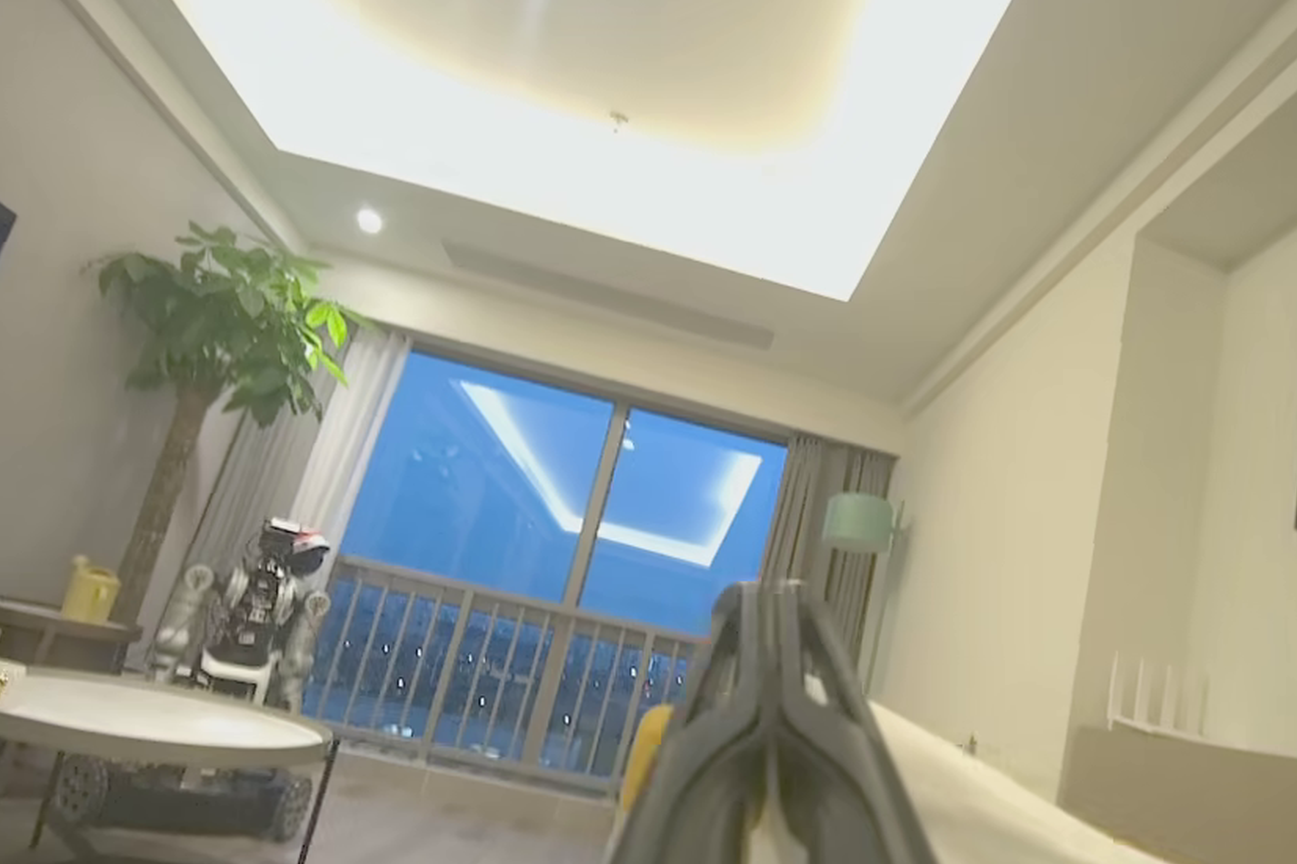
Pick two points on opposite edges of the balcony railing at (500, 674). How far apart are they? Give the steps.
Actual span ≈ 68.8 cm
Edge pixels: (479, 766), (518, 597)
Apparent span = √((518 - 479)² + (766 - 597)²) = 173 px
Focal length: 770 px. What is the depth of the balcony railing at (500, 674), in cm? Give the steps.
Distance from the camera = focal length × actual span / apparent span = 770 × 68.8 / 173 = 306.2 cm
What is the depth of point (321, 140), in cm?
271.0
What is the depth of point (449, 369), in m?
3.517
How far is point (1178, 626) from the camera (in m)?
1.713
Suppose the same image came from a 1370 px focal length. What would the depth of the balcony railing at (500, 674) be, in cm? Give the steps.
Distance from the camera = focal length × actual span / apparent span = 1370 × 68.8 / 173 = 544.8 cm
